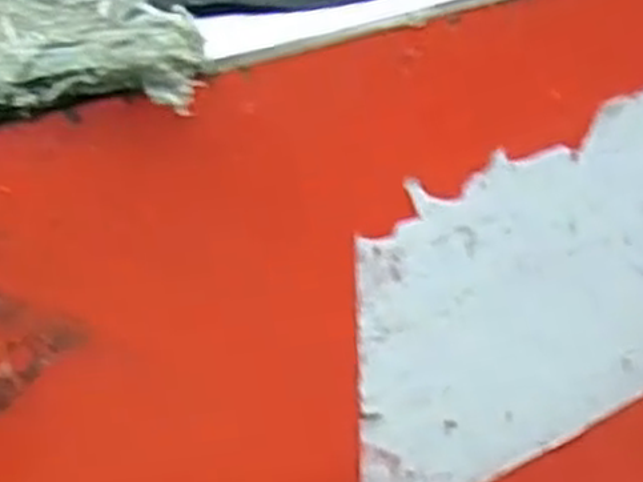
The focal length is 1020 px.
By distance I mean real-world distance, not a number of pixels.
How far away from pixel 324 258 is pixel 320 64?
6.8cm

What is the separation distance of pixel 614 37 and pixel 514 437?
184 millimetres

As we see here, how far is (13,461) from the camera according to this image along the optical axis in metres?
0.31

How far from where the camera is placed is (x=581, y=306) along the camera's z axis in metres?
0.45

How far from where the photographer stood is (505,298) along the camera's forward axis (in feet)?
1.36

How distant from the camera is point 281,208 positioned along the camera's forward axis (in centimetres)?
32.4

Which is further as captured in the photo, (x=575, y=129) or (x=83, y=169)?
(x=575, y=129)

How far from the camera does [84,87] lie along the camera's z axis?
265 mm

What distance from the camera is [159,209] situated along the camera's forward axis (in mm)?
296

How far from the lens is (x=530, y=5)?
1.153ft

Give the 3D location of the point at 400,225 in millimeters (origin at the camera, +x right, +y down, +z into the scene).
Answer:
(28, -5, 360)

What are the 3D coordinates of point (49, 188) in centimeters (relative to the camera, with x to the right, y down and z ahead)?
(-7.4, -1.4, 27.4)

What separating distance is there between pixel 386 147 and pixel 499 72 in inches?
2.03

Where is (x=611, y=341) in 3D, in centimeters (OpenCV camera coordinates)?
(13.4, 4.6, 47.4)

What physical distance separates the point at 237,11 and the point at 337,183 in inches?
2.70

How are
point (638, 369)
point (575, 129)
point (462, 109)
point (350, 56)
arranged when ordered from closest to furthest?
point (350, 56) → point (462, 109) → point (575, 129) → point (638, 369)

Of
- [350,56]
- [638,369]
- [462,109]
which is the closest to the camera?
[350,56]

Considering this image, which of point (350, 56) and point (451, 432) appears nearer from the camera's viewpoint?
point (350, 56)

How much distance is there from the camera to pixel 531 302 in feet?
1.39

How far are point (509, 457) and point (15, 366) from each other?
0.25 metres

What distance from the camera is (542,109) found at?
0.38m

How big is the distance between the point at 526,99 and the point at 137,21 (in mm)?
156

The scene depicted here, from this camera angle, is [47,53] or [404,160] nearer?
[47,53]
